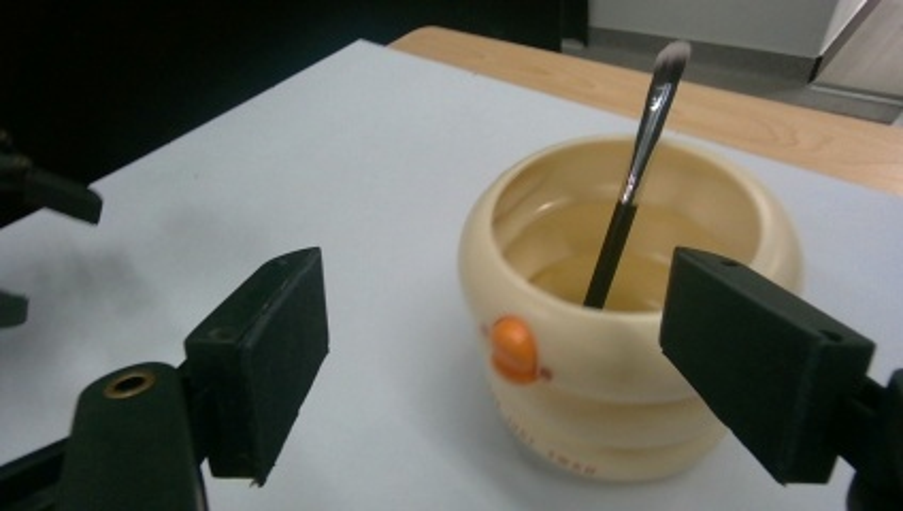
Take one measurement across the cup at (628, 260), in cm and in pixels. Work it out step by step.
Physical span ≈ 12.6 cm
Endpoints: (532, 450), (688, 144)
Apparent span = √((688 - 532)² + (450 - 144)²) = 343 px
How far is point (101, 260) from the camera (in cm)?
34.8
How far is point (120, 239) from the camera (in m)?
0.362
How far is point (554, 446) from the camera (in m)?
0.168
